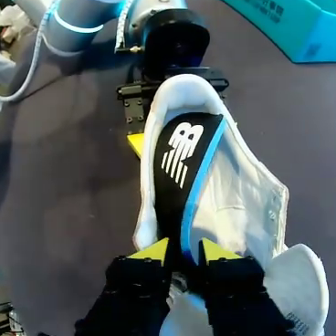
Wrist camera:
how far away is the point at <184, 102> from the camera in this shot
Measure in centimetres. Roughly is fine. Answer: 14 cm
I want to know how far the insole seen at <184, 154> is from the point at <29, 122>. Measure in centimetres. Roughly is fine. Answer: 33 cm
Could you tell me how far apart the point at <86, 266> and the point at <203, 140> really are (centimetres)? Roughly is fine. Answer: 20 cm
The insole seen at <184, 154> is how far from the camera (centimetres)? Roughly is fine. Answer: 12 cm
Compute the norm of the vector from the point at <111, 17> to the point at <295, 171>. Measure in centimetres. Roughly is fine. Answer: 37 cm
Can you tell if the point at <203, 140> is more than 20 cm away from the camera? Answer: no
